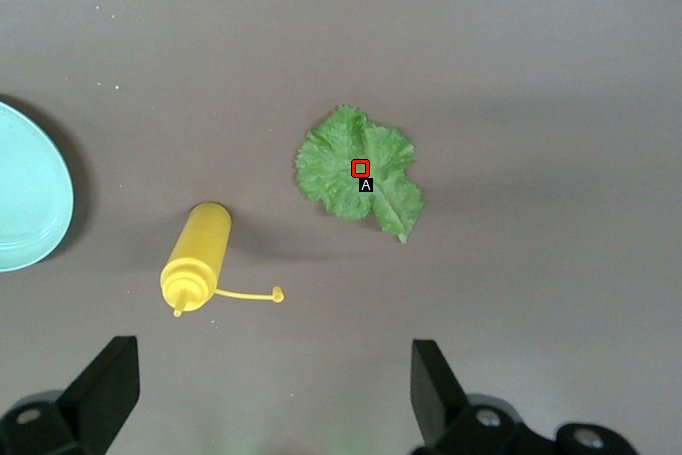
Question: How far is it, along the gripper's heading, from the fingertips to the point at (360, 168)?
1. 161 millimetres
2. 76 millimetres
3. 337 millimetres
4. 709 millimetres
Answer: 3.

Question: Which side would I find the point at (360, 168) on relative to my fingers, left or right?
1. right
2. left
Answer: 1.

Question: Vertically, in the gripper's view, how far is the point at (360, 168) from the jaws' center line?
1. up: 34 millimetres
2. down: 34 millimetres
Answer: 1.

